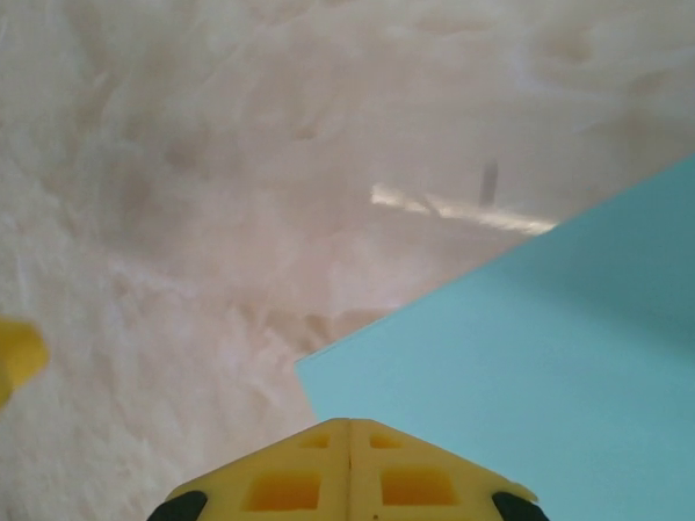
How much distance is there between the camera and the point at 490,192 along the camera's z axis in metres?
0.130

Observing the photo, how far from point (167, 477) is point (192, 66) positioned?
199 mm

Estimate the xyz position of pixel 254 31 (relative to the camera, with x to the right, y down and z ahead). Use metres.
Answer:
(-0.035, -0.085, 0.171)

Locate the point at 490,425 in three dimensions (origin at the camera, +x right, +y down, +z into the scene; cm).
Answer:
(4.3, 5.0, 13.6)

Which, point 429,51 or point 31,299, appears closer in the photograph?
point 429,51

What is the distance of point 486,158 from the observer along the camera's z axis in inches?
5.09

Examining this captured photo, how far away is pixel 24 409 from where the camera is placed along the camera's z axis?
32.0 cm

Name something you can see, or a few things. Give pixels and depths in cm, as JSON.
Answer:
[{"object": "paper", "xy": [535, 381], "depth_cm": 12.8}]

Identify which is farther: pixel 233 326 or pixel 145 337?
pixel 145 337

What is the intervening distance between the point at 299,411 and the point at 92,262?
0.153 metres

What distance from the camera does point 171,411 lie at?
224mm

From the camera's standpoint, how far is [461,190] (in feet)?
0.440

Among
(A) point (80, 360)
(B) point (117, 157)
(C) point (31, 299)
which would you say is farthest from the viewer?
(C) point (31, 299)

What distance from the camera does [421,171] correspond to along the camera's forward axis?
0.460 ft

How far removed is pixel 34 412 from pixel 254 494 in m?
0.326

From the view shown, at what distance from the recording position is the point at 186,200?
20.1 cm

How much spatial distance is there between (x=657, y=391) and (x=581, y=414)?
0.76 inches

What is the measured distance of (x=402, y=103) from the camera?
0.464 ft
